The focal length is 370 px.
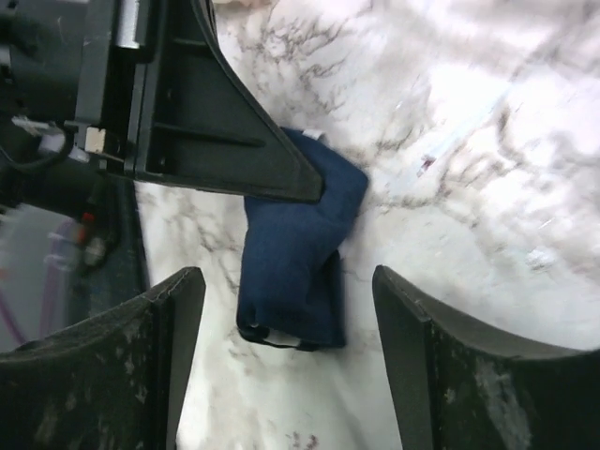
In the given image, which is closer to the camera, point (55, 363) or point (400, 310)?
point (55, 363)

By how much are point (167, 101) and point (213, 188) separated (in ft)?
0.14

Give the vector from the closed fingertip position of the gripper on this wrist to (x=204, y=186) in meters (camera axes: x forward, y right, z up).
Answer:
(0.016, -0.038, 0.038)

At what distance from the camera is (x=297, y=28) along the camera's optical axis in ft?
0.87

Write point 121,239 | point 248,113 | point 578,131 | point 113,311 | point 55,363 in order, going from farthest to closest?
1. point 121,239
2. point 248,113
3. point 578,131
4. point 113,311
5. point 55,363

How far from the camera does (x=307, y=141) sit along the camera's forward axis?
18.7 centimetres

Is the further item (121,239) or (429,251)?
(121,239)

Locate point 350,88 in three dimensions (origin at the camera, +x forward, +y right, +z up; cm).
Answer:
(21.2, 2.7, 8.0)

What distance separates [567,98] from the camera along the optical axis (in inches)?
5.36

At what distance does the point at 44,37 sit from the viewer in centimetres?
14.7

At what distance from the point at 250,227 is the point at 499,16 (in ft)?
0.48

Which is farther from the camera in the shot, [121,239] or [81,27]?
[121,239]

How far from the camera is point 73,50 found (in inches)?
5.80

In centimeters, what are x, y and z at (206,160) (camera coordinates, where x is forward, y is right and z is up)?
(16.7, -4.4, 3.0)

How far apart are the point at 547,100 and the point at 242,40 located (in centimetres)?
25.3

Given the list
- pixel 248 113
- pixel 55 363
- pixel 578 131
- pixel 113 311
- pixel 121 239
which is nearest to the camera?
pixel 55 363

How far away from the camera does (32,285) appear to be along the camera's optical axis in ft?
1.61

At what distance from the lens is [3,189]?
33.0 cm

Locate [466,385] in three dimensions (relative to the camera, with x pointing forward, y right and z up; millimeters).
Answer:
(64, 29, -28)

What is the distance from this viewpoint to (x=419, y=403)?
9.0 cm

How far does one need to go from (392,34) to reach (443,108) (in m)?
0.07

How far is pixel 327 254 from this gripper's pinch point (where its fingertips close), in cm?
2.8

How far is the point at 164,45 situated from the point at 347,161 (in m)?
0.10

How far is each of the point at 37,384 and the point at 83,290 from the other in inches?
14.41

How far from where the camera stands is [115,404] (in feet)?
0.26

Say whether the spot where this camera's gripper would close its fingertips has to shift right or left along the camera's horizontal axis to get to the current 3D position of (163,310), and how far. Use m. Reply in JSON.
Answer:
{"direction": "left", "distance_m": 0.034}

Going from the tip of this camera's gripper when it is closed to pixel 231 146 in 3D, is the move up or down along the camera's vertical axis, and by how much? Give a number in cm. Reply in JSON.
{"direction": "up", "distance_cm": 5.7}
